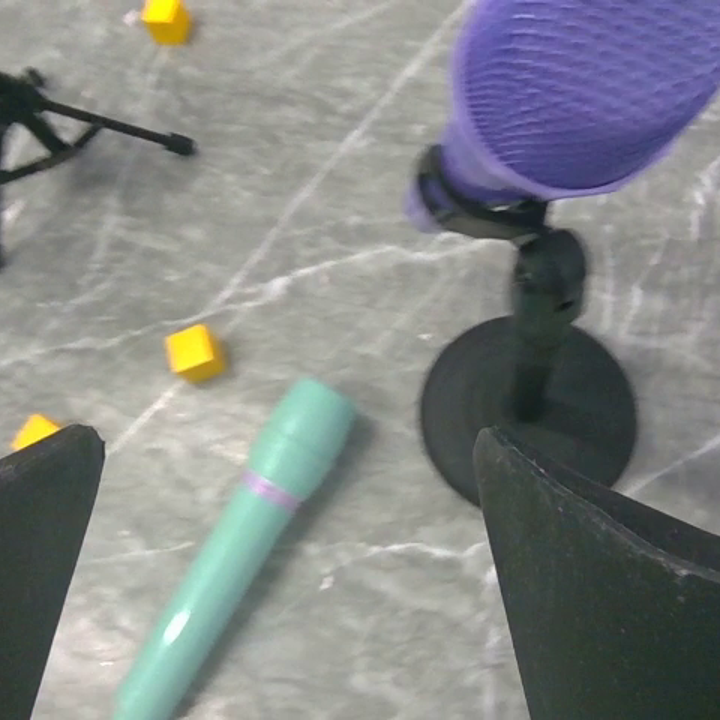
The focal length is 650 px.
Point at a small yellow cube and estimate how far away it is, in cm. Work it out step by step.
Position in the image: (192, 348)
Endpoints: (185, 330), (204, 379)
Span in the image = √((204 - 185)² + (379 - 330)²) = 53 px
Real span ≈ 3.3 cm
Distance = focal length × real span / span in the image = 650 × 3.3 / 53 = 40.5 cm
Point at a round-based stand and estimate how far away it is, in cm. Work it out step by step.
Position in the image: (581, 434)
Endpoints: (420, 420), (632, 391)
Span in the image = √((632 - 420)² + (420 - 391)²) = 214 px
Real span ≈ 11.2 cm
Distance = focal length × real span / span in the image = 650 × 11.2 / 214 = 34.0 cm
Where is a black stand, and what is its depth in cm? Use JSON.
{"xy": [12, 105], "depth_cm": 42.9}
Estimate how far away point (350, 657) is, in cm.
34.6
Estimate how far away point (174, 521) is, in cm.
39.3
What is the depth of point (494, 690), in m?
0.326
